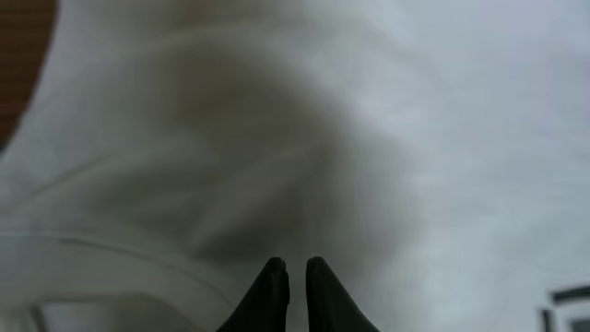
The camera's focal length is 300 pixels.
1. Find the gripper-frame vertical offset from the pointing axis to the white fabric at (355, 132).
Up by 3.3 cm.
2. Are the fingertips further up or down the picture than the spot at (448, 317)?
Up.
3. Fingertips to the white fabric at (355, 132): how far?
5.7 cm.
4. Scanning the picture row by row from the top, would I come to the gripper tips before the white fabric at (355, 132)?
No.
